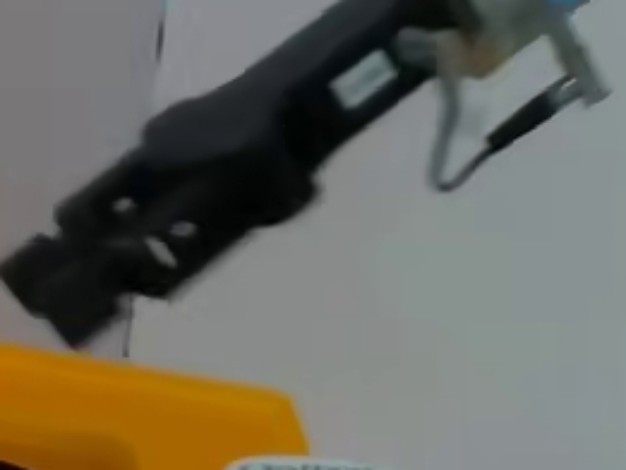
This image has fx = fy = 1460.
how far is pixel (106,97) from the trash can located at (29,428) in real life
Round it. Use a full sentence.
The 3D distance between the trash can located at (29,428) and pixel (106,97) comes to 15 inches.
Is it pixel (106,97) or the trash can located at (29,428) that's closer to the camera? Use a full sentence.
Measured from the camera, the closer of pixel (106,97) and the trash can located at (29,428) is the trash can located at (29,428).
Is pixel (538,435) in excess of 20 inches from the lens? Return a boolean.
true
